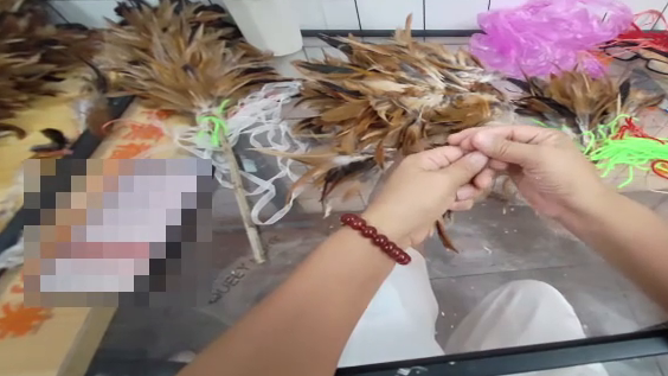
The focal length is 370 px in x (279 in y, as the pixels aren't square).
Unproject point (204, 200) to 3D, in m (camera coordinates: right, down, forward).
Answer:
(-0.116, 0.015, 0.429)

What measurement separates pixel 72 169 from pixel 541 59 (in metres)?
0.51

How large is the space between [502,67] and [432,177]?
13.14 inches

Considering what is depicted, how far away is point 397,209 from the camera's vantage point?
253mm

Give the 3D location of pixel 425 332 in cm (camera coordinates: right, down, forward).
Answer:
(11.6, 23.7, 46.6)

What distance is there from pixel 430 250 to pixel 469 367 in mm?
808

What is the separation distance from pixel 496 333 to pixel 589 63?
18.87 inches

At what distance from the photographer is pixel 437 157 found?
27.6 centimetres

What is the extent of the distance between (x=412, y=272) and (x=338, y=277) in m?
0.29

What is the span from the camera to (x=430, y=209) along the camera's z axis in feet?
0.82

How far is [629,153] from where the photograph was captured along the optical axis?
318 millimetres

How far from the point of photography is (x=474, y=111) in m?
0.37

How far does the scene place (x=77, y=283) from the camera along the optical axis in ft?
1.20

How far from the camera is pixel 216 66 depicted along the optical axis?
45.9cm

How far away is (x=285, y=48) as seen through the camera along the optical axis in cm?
54.2

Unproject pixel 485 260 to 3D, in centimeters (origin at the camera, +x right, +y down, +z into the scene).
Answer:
(42.0, 27.3, 99.2)

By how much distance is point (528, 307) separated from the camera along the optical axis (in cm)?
50.6

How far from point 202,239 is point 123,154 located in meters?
0.14
